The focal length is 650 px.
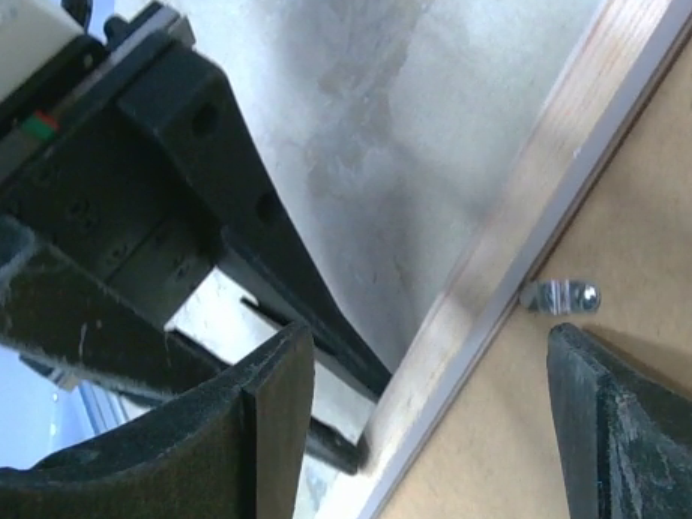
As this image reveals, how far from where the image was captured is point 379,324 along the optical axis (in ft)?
0.739

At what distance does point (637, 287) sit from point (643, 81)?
4.3 cm

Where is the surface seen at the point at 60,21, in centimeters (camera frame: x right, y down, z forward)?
(-5.5, -4.7, 13.7)

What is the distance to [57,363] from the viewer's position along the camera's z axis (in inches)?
5.79

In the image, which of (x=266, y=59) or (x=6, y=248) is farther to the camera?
(x=266, y=59)

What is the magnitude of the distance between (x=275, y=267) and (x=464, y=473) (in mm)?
78

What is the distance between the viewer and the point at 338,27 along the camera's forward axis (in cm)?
23.3

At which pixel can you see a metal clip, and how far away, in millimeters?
(562,296), 147 millimeters

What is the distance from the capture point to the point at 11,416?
689 millimetres

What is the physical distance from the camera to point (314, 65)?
0.816ft

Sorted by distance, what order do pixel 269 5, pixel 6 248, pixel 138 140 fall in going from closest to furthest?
1. pixel 6 248
2. pixel 138 140
3. pixel 269 5

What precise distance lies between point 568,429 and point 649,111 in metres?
0.067

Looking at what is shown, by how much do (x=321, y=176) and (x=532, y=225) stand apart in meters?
0.120

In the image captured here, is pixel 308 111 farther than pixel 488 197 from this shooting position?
Yes

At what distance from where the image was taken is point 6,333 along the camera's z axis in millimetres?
133

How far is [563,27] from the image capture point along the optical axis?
5.99 inches

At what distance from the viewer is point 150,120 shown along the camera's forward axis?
141mm

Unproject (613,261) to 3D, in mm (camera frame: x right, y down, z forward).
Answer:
(59, 0, 137)
